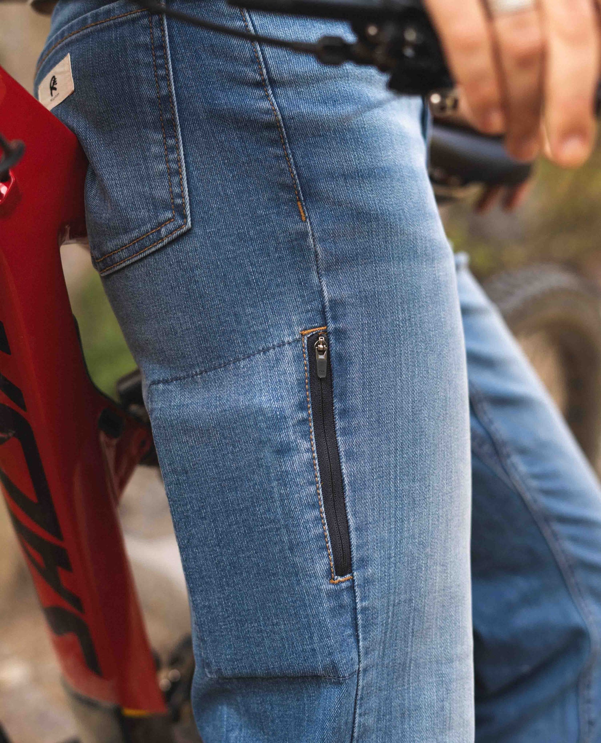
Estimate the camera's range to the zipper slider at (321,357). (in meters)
Estimated at 0.660 m.
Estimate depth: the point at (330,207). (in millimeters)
655 mm.
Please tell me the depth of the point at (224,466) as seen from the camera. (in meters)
0.665 m from the camera.
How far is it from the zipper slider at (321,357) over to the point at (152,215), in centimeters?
Around 14.3 cm.
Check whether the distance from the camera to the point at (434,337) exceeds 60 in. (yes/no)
no
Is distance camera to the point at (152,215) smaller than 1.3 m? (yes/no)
yes
